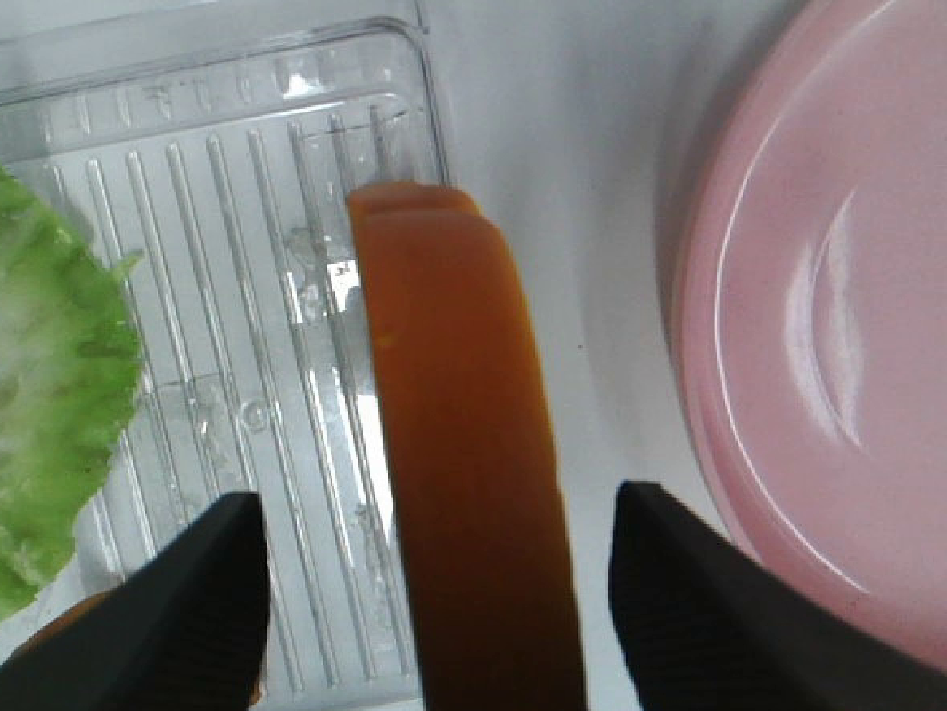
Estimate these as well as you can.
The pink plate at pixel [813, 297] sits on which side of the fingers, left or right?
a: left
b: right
b
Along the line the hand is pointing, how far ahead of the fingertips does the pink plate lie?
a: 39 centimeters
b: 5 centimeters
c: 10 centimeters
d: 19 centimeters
c
